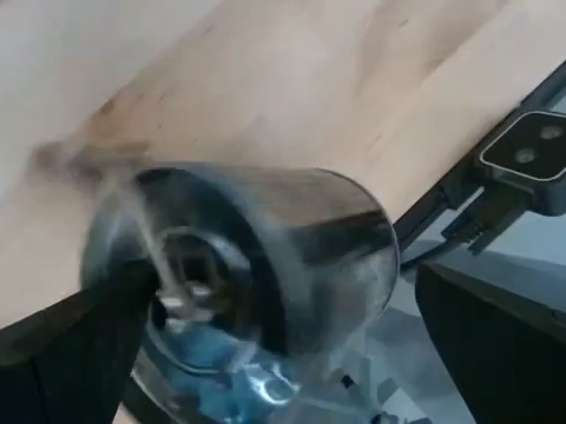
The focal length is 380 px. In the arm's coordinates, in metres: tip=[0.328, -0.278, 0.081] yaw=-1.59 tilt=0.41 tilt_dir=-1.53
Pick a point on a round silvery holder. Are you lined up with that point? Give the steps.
Round silvery holder: pixel (239, 283)
Spot straight below the gripper: (288, 282)
Error right in the image ≈ -0.014 m
Error up in the image ≈ 0.002 m
Image right, in the arm's axes = (cos(yaw), sin(yaw)) = (cos(-1.59), sin(-1.59)) = (-0.019, -1.000)
Image up, in the arm's axes = (-sin(yaw), cos(yaw)) = (1.000, -0.019)
Move = error right · image right + error up · image up = -0.014 · (-0.019, -1.000) + 0.002 · (1.000, -0.019) = (0.002, 0.014) m
New position = tip + move = (0.328, -0.278) + (0.002, 0.014) = (0.330, -0.264) m
Distance to move = √(0.002² + 0.014²) = 0.014 m
Lined up (within 0.02 m)? 0.014 < 0.02, so yes
